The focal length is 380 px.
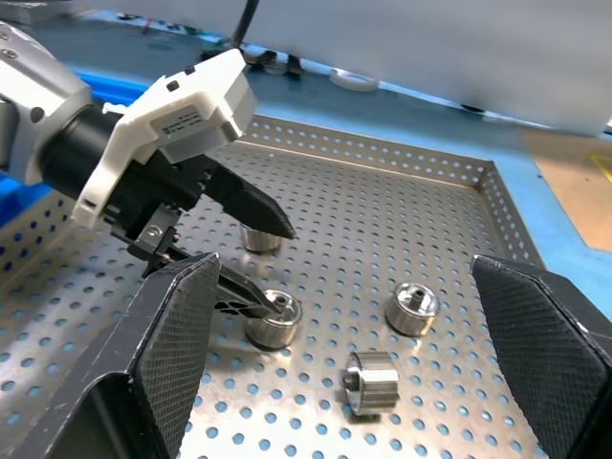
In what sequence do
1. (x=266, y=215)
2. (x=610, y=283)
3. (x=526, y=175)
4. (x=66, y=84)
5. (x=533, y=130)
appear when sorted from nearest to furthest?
1. (x=66, y=84)
2. (x=266, y=215)
3. (x=610, y=283)
4. (x=526, y=175)
5. (x=533, y=130)

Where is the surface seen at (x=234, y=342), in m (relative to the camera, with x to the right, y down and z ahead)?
(-0.044, 0.072, 0.246)

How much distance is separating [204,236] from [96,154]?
0.464 ft

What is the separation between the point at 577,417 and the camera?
6.3cm

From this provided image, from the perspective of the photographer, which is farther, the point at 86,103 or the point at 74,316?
the point at 74,316

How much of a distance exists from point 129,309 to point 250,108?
0.455ft

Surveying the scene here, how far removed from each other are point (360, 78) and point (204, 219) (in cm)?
48.7

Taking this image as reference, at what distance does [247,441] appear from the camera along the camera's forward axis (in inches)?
7.95

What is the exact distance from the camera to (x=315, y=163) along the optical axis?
1.478 feet

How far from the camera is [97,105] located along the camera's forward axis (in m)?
0.203

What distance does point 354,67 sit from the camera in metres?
0.697

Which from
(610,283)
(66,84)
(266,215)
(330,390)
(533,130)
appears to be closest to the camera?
(66,84)

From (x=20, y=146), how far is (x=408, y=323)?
250 millimetres

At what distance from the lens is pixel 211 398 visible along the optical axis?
216 millimetres

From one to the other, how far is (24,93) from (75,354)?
0.485 ft

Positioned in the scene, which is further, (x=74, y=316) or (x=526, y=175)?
(x=526, y=175)

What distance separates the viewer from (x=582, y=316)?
0.067 m

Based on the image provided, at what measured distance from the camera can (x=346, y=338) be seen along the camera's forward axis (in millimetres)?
263

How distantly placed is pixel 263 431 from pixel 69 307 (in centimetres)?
15.3

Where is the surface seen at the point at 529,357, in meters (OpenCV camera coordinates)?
(0.047, 0.025, 0.077)

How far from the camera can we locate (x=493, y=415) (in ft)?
0.761

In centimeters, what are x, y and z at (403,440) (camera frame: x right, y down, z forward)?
(5.8, 11.8, 21.3)

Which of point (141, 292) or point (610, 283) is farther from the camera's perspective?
point (610, 283)
